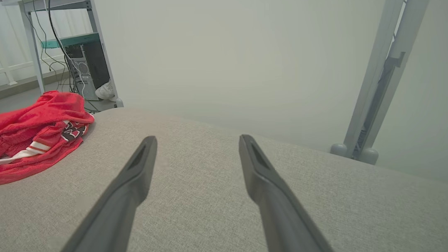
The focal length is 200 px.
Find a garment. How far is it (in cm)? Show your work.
Pixel: (27, 138)
Edge pixels: (13, 111), (39, 172)
Size in pixels = √((39 - 13)² + (172 - 111)²) = 66 px
Real size ≈ 12.1 cm
Distance = focal length × real size / size in pixels = 200 × 12.1 / 66 = 36.7 cm
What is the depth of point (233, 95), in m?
0.71
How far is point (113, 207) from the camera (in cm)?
6.7
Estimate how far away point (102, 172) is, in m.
0.34
